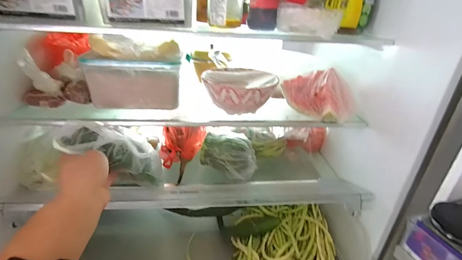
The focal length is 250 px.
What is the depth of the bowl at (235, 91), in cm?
56.1
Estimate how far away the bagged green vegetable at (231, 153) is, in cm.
63.0
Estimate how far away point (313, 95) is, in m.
0.496
